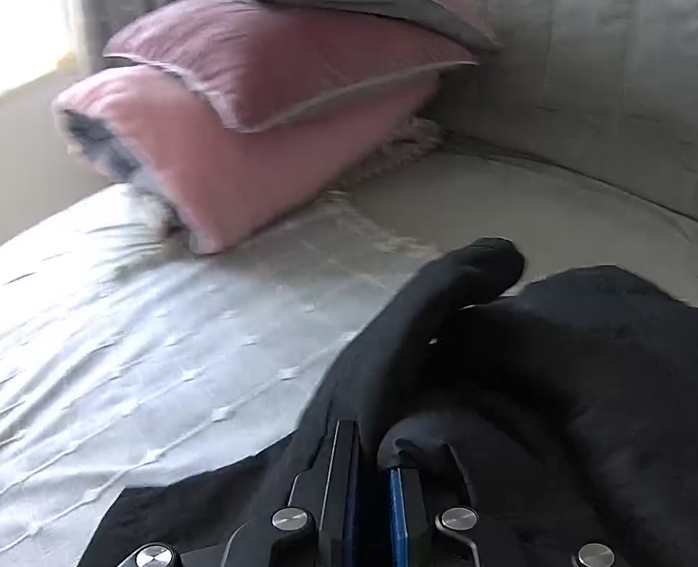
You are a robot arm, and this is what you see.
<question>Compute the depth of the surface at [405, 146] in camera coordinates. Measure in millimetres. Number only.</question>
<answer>697</answer>
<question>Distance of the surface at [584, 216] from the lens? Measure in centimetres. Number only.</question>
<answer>53.5</answer>
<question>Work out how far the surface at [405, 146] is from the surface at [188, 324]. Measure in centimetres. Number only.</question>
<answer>44.7</answer>
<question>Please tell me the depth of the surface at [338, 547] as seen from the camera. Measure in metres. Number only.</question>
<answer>0.066</answer>
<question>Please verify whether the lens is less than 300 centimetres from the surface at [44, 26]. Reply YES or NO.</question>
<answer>YES</answer>
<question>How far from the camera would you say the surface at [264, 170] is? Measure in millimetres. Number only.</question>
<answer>502</answer>
